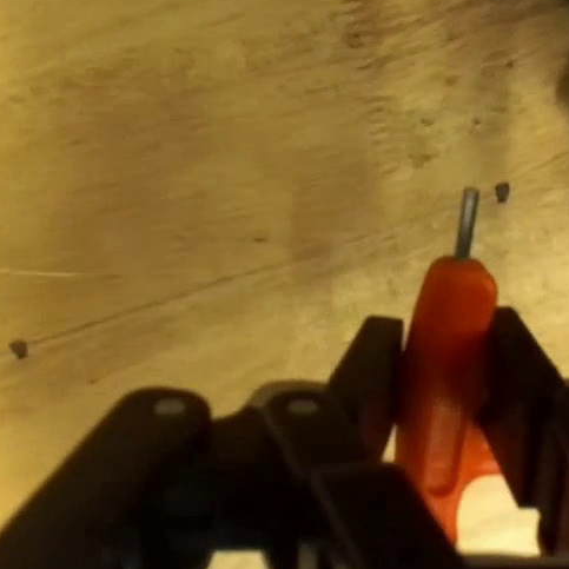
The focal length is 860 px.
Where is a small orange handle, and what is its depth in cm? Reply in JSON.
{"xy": [443, 454], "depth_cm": 15.9}
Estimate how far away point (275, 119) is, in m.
0.242
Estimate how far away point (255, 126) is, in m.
0.242
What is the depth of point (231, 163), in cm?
24.5
